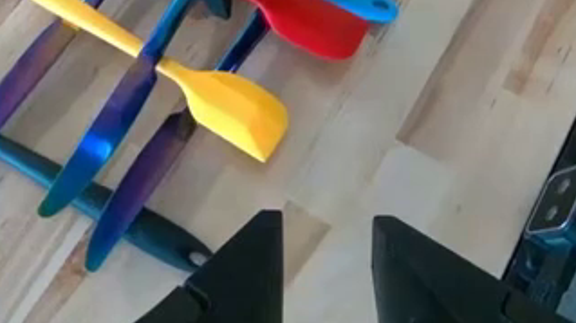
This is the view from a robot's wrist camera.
Behind the spot at <138, 233>, at a greater camera distance, sits the spot at <506, 40>, by 62 mm.
The estimated depth of the spot at <452, 114> from the camera is 385 mm.
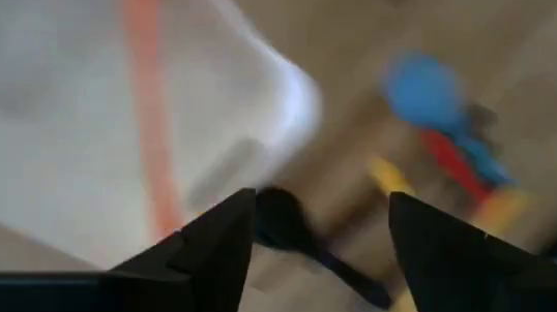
Behind the spot at <157, 127>, at a greater camera distance, sits the spot at <469, 3>, by 46 mm.
The estimated depth of the spot at <173, 194> from the camera is 254 mm.
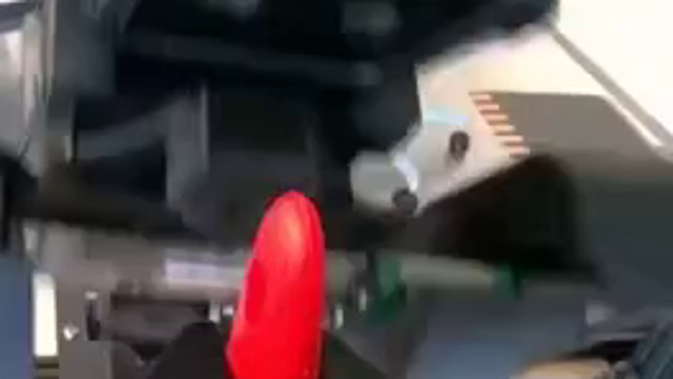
The estimated depth of the spot at <88, 106> from the camera is 129 mm.
